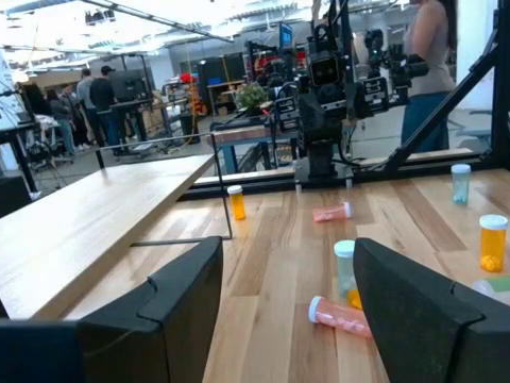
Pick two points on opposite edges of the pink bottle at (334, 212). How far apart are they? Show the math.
Physical size ≈ 6.5 cm
Edges: (313, 217), (350, 209)
Apparent size = √((350 - 313)² + (217 - 209)²) = 38 px
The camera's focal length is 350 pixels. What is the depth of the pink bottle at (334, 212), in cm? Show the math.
Distance from the camera = focal length × physical size / apparent size = 350 × 6.5 / 38 = 59.9 cm
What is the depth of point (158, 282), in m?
0.073
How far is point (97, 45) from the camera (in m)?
4.440
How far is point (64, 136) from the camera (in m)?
4.510
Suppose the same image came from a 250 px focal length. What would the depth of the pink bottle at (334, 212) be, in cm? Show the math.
Distance from the camera = focal length × physical size / apparent size = 250 × 6.5 / 38 = 42.8 cm
